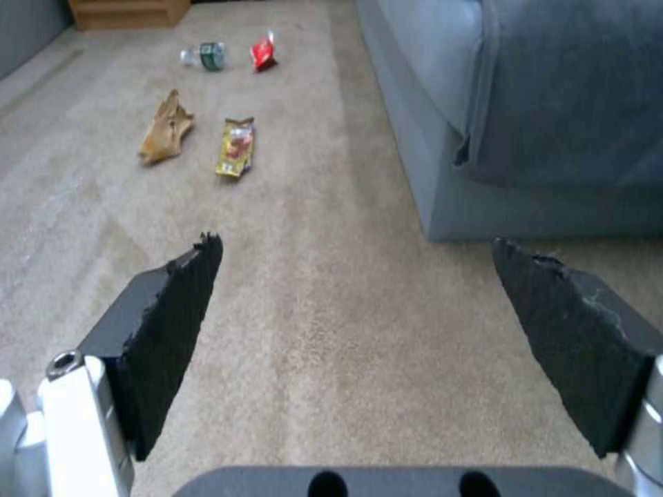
* **the spot at pixel (448, 379) distance from the spot at pixel (26, 233) (centimetres):** 78
* **lens-to-spot at pixel (448, 379) distance (centimetres):** 44
* **camera depth of the spot at pixel (378, 252) (centimetres):** 59
* **depth excess of the spot at pixel (406, 108) over the spot at pixel (233, 255) (centimetres):** 9
* **the spot at pixel (277, 204) range from camera (centimetres):** 68
* **est. distance the spot at pixel (277, 204) to the spot at pixel (378, 252) (centimetres):** 22
